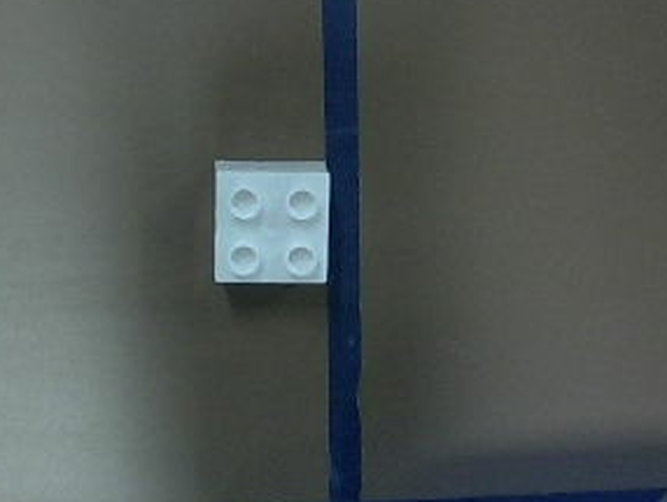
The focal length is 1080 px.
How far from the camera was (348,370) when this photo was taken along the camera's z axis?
1.092 feet

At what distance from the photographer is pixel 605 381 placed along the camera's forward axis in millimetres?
343

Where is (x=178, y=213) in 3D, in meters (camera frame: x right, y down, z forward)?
(-0.046, -0.011, 0.316)

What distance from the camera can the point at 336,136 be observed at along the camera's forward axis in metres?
0.317

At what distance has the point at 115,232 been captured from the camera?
0.315m

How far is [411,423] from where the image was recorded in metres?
0.339

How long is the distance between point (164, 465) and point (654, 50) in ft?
0.628

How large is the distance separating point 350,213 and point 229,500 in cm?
9.8

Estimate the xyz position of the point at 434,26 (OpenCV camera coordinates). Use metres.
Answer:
(0.029, -0.065, 0.313)

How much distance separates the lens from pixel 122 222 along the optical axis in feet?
1.033

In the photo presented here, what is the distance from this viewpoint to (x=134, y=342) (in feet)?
1.060

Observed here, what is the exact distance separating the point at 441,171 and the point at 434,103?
0.020m

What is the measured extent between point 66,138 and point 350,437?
0.126 metres

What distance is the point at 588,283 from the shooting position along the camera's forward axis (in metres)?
0.335

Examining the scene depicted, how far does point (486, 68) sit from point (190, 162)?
0.296 feet

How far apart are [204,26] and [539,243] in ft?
0.390

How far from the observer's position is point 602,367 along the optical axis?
1.121ft

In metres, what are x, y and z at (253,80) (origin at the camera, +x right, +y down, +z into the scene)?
(-0.023, -0.049, 0.310)
